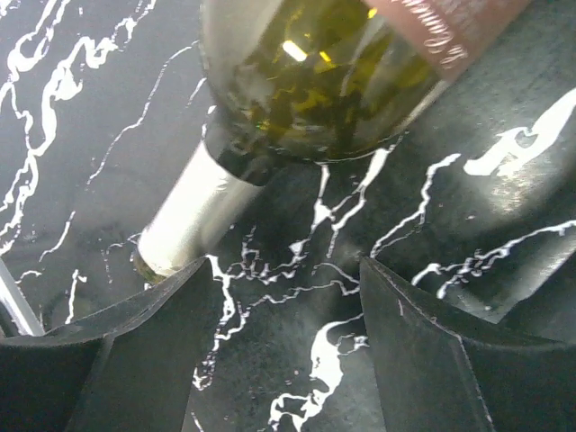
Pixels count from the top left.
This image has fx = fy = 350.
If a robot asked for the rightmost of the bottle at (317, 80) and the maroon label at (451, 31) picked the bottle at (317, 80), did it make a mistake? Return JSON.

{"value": "yes"}

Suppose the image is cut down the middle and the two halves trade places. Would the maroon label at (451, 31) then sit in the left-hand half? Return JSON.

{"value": "yes"}

